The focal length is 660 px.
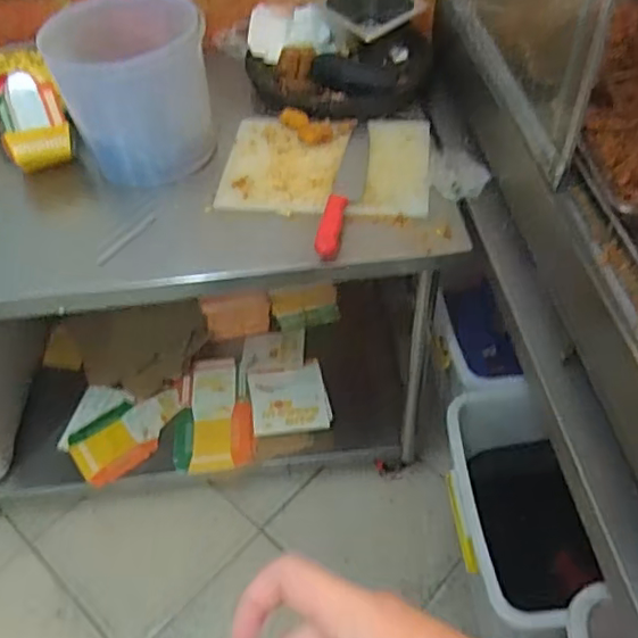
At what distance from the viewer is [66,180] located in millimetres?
1192

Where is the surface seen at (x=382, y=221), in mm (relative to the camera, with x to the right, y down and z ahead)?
(97, -149, 1008)

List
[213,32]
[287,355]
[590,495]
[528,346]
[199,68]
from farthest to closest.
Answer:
1. [287,355]
2. [213,32]
3. [199,68]
4. [528,346]
5. [590,495]

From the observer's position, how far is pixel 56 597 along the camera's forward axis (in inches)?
58.27

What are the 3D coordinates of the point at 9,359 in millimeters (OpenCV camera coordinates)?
(-672, 89, 1440)

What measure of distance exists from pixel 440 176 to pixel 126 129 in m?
0.513

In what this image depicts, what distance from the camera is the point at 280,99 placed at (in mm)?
1182

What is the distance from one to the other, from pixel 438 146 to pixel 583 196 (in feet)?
1.260

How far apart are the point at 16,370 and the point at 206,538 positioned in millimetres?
579

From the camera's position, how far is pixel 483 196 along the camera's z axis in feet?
3.355

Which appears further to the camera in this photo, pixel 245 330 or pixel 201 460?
pixel 245 330

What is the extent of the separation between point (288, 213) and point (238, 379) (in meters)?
0.624

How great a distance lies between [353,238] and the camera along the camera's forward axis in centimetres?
100.0

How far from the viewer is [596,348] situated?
803 millimetres

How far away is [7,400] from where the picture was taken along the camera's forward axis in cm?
147.6

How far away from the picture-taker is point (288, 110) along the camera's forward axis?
1.179 metres

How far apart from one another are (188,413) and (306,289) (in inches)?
16.14

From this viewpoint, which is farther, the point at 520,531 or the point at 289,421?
the point at 289,421

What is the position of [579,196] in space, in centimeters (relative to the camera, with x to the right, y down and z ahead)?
(32.1, -15.1, 81.3)

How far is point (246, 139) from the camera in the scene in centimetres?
113.3

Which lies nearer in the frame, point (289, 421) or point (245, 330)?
point (289, 421)

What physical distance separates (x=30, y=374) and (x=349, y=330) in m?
0.794

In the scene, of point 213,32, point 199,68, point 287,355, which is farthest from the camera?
point 287,355
